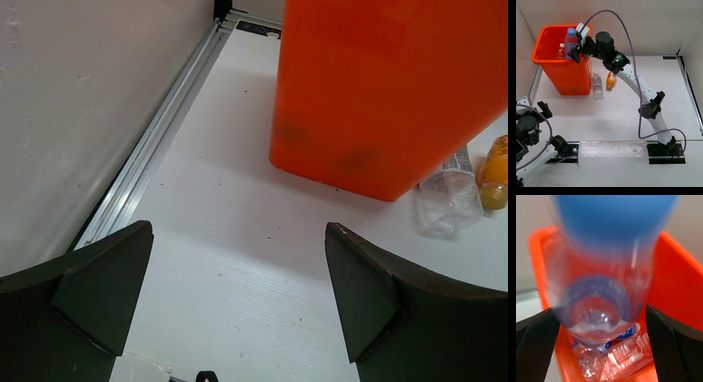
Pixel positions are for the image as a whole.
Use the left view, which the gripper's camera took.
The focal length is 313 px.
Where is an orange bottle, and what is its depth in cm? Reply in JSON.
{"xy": [494, 171], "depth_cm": 48.2}
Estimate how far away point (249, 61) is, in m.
0.64
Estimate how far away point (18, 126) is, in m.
0.32
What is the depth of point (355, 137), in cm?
39.6
